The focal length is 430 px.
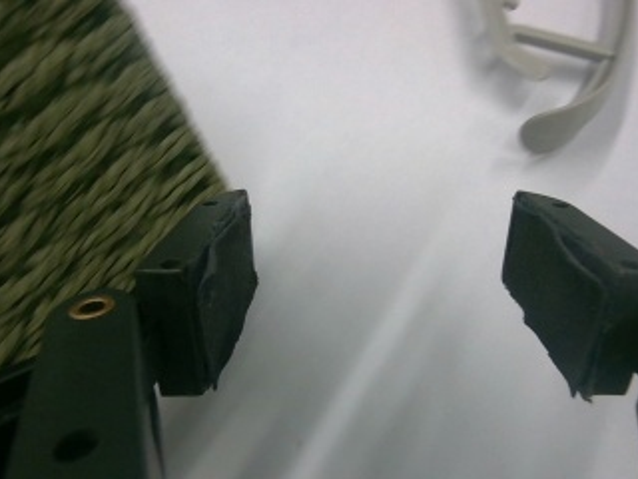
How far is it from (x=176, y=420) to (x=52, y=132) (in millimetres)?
100

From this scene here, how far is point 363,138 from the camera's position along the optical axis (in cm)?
20.9

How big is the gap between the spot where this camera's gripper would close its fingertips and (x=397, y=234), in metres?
0.074

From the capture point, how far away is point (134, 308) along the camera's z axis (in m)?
0.075

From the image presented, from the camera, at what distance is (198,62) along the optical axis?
0.258 m

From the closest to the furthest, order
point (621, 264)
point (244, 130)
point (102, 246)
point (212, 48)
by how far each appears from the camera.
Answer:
point (621, 264), point (102, 246), point (244, 130), point (212, 48)

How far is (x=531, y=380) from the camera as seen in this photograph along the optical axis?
0.141 meters

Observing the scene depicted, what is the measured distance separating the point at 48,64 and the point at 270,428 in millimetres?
118

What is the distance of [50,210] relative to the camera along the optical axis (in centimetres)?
10.5

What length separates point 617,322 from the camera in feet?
0.231

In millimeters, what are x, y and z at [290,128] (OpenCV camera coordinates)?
(-14, -56, 219)

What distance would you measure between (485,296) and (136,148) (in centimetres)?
12.7

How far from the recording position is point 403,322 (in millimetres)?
158

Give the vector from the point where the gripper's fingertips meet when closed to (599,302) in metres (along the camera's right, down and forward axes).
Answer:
(0.036, 0.016, -0.035)

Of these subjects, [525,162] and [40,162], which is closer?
[40,162]

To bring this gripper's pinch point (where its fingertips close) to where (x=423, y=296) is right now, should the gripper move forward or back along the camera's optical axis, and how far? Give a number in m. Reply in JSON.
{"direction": "forward", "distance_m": 0.056}

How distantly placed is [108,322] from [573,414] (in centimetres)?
13.9

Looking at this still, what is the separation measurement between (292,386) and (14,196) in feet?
0.323

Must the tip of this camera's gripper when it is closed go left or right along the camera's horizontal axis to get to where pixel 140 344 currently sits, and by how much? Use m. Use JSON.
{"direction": "left", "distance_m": 0.040}

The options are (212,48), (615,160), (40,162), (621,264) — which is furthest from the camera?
(212,48)

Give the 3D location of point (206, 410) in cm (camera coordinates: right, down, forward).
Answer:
(-3.8, 5.9, 15.1)

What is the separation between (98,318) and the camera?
0.073 meters

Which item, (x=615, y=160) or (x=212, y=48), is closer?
(x=615, y=160)

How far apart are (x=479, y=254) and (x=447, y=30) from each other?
5.85 inches

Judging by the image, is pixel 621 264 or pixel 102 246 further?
pixel 102 246

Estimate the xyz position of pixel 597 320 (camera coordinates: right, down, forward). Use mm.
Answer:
(49, 14, 72)

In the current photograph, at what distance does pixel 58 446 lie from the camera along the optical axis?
0.171 ft
